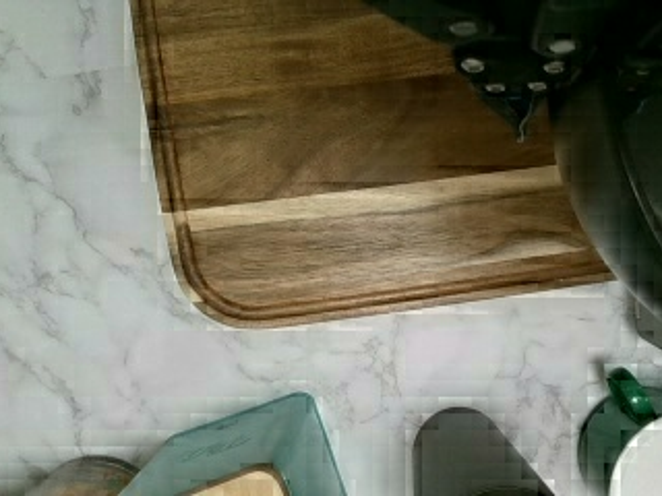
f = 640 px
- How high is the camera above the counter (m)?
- 0.465m
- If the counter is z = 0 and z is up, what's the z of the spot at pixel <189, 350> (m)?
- 0.000m
